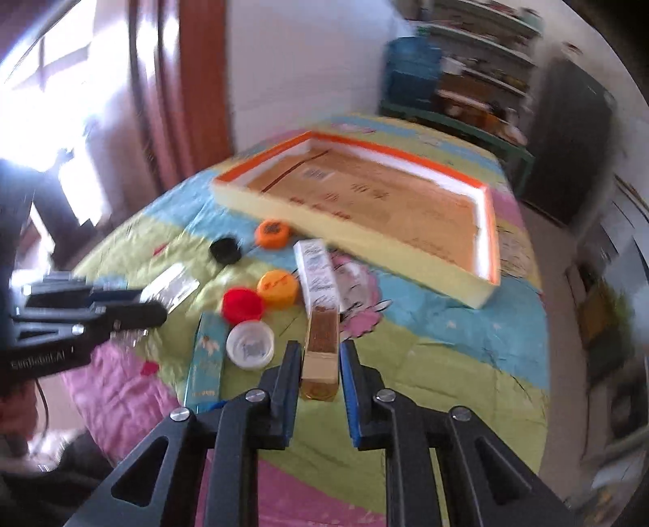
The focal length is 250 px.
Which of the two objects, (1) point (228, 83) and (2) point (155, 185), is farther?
(2) point (155, 185)

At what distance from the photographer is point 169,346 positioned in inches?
6.04

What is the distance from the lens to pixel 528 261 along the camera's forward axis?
9.28 inches

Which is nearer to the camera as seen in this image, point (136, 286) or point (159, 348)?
point (159, 348)

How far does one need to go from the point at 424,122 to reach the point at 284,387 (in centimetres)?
195.5

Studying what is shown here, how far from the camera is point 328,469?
0.111m

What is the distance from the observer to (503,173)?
0.453 meters

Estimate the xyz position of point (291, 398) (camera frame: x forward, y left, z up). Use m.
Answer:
(0.081, 0.011, -0.041)

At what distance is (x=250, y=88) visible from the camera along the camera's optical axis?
0.333 m

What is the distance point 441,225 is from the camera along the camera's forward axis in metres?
0.257

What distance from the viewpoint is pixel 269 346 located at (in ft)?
0.501

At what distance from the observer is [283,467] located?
0.111 m

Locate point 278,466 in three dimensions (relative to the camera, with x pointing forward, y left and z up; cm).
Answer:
(11.1, 2.5, -10.3)

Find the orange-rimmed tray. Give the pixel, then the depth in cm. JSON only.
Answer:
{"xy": [479, 292], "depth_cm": 17.0}

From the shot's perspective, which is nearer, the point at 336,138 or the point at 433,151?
the point at 336,138

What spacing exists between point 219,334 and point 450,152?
1.994 feet

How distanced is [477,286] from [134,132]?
0.651m

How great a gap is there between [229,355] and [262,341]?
0.023 m

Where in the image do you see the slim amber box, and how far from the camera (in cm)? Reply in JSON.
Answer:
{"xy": [321, 357], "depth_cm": 11.2}
